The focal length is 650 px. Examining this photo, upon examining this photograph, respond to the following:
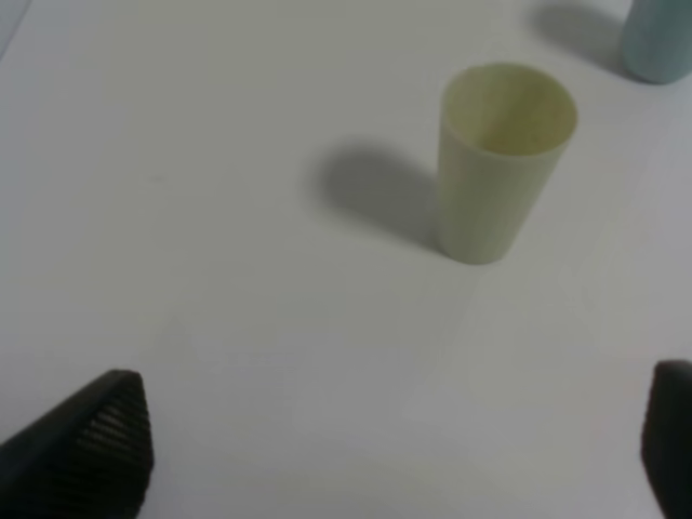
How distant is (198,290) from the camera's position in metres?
0.355

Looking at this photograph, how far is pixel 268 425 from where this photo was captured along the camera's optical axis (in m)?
0.309

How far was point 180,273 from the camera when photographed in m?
0.362

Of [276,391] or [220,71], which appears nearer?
[276,391]

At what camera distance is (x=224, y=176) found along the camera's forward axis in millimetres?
409

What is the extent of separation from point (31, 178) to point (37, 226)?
40mm

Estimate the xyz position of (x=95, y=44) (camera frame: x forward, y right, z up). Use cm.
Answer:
(48.9, -18.9, 16.2)

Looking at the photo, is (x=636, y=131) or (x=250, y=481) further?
(x=636, y=131)

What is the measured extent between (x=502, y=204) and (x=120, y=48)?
1.056ft

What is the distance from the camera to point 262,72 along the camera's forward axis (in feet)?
1.561

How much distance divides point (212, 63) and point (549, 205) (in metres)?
0.261

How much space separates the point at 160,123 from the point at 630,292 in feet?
1.017

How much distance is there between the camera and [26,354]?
327mm

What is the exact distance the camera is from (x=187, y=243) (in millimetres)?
375

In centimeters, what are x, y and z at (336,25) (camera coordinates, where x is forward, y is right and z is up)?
(51.7, -1.2, 18.7)

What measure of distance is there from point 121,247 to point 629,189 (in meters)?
0.311

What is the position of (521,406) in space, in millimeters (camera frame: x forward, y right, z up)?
(321, 83, -69)

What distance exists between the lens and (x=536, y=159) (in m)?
0.292

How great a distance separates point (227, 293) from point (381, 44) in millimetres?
252

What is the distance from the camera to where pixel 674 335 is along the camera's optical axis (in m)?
0.351
